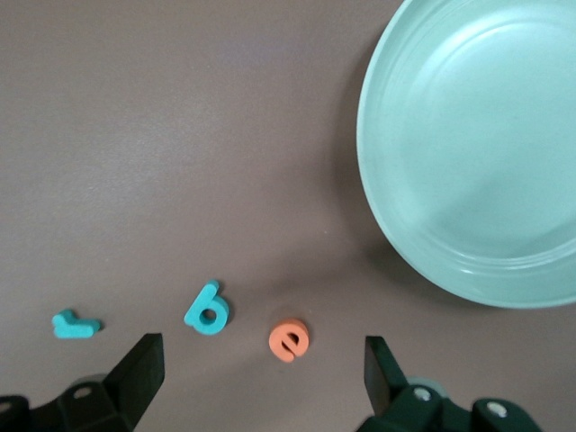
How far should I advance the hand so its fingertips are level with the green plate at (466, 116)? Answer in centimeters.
4.7 cm
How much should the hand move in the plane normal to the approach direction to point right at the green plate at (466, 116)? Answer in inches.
right: 4.4 in, then up: 4.4 in
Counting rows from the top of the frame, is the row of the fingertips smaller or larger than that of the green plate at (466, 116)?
larger
